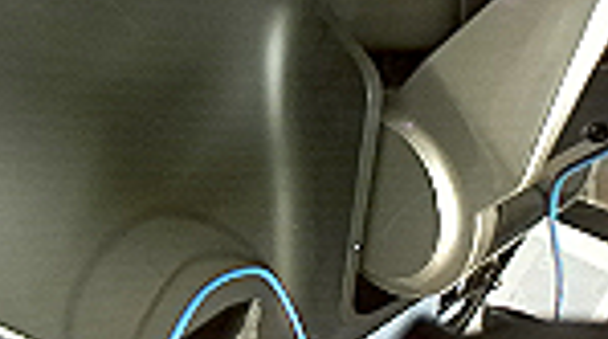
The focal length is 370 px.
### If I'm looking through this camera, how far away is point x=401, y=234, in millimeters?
213

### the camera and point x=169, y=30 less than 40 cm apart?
Yes

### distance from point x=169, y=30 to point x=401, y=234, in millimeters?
162

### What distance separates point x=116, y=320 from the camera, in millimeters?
183

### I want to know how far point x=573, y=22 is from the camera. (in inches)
5.8

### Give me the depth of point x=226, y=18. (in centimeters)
17.9

